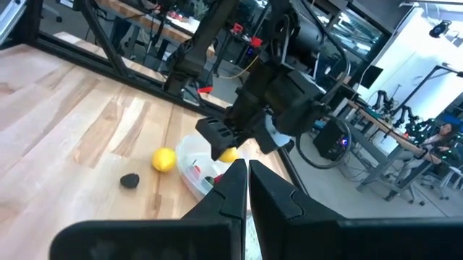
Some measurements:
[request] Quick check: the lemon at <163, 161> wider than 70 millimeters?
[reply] No.
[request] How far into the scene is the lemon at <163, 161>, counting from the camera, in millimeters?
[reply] Approx. 403 millimeters.
